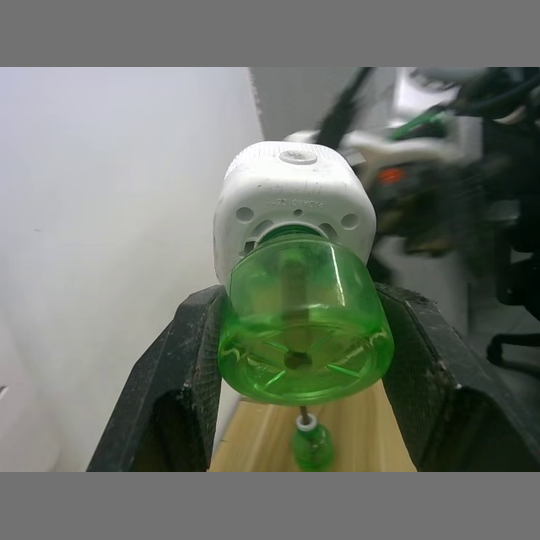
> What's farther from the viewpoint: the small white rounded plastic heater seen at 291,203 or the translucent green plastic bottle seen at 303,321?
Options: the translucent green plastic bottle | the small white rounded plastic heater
the small white rounded plastic heater
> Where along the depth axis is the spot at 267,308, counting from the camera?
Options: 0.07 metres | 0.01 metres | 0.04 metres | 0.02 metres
0.07 metres
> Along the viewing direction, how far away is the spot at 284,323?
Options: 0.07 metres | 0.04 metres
0.07 metres
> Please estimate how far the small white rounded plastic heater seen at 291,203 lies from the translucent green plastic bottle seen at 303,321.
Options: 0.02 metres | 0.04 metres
0.04 metres
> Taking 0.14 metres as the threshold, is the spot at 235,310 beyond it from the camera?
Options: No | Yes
No
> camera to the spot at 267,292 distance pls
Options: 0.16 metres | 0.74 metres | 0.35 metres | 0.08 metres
0.08 metres
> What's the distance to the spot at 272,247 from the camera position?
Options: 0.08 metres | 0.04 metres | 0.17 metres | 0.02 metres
0.08 metres
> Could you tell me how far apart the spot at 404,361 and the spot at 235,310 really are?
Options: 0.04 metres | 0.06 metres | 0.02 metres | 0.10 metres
0.04 metres
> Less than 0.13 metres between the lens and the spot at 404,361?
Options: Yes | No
Yes
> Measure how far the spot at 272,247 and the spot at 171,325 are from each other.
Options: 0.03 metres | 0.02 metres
0.03 metres
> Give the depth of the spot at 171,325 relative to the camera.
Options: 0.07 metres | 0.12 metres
0.07 metres
